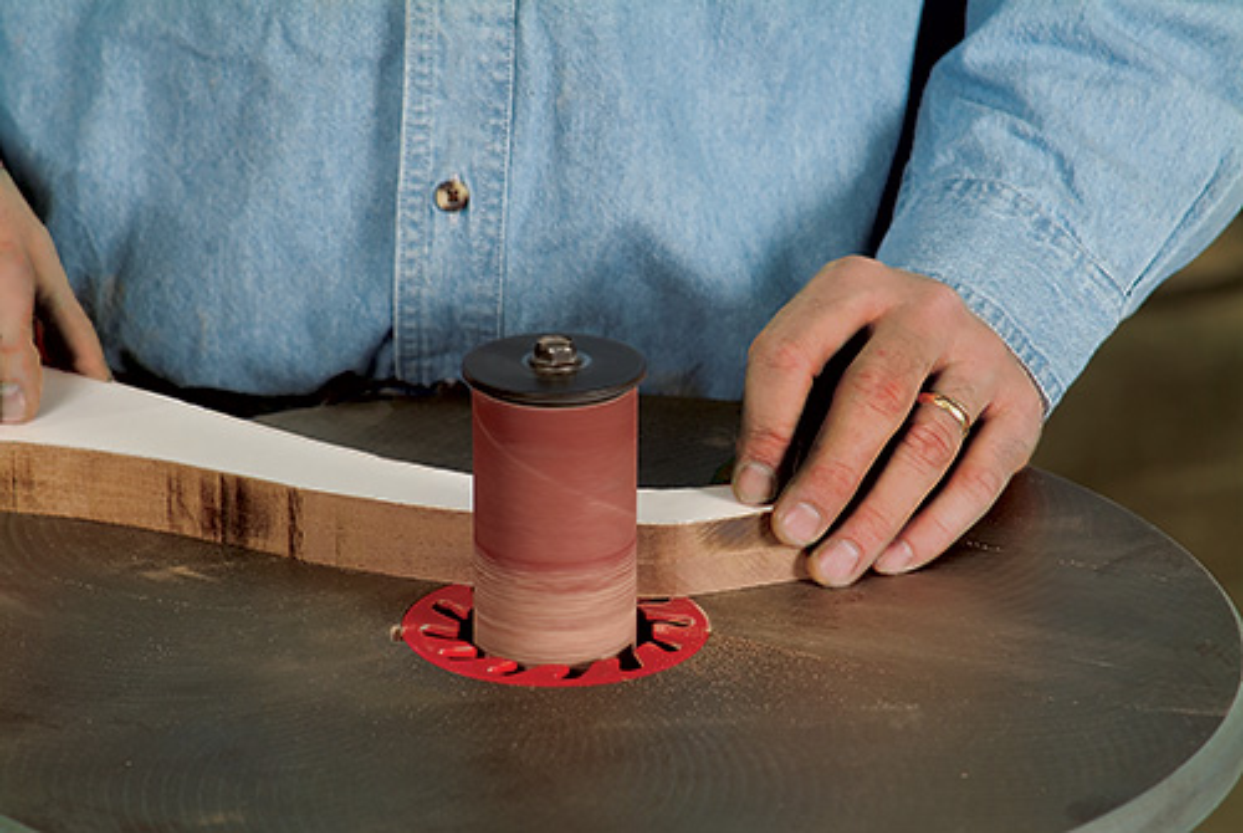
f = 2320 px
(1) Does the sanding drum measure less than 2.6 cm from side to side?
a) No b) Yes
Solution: a) No
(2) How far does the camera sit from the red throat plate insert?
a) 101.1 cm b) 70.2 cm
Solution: b) 70.2 cm
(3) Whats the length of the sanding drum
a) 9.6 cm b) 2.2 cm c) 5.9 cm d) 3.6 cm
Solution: a) 9.6 cm
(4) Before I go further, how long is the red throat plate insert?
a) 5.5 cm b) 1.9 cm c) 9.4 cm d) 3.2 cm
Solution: c) 9.4 cm
